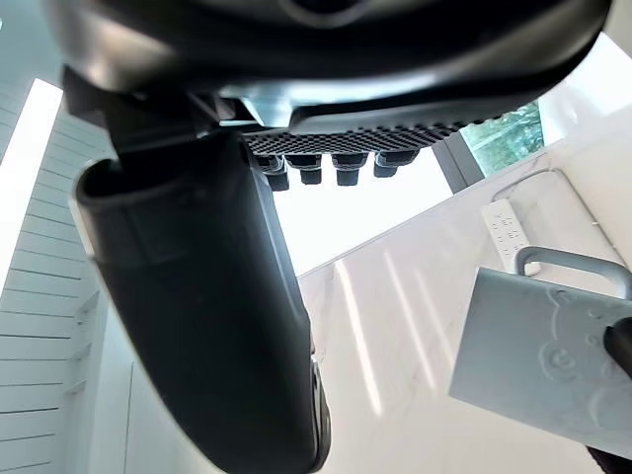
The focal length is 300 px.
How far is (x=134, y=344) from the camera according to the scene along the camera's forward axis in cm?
5.2

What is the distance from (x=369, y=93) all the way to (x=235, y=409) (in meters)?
0.067

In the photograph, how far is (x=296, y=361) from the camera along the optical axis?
0.219 feet

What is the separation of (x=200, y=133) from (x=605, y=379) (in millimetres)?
107

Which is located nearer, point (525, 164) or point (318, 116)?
point (318, 116)

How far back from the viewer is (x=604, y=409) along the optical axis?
0.077 metres

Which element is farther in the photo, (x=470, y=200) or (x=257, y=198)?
(x=470, y=200)

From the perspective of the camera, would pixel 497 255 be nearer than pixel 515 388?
No

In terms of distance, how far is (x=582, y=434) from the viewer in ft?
0.261

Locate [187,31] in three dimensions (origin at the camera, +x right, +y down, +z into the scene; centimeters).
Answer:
(-2.0, -3.0, 4.3)

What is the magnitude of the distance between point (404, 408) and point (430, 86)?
96.3cm

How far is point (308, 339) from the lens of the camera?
76mm

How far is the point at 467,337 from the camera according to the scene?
8.3 centimetres

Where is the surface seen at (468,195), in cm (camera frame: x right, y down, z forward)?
(44.0, -13.9, 90.5)

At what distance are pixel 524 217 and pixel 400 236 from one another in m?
0.352

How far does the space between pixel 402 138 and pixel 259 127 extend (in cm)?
3.8

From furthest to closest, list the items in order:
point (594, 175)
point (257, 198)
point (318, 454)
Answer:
1. point (594, 175)
2. point (318, 454)
3. point (257, 198)

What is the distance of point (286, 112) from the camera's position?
62mm

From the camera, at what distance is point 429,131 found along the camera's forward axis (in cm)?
7.1

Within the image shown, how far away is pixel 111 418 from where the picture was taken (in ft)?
5.032

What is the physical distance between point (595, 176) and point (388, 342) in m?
0.656

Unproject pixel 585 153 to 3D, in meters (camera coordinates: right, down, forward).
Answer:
(0.527, -0.176, 0.598)

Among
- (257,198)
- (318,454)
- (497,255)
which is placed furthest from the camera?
(497,255)
